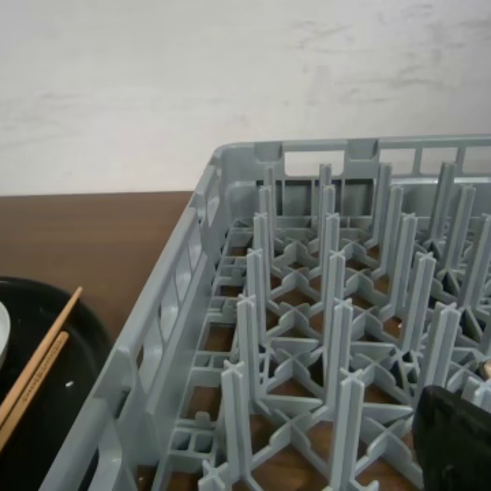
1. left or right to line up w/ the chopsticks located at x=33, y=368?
Left
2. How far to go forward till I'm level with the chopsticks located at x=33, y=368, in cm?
19.2 centimeters
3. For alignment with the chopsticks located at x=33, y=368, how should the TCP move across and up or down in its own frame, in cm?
Left by 12.7 centimeters, down by 15.3 centimeters
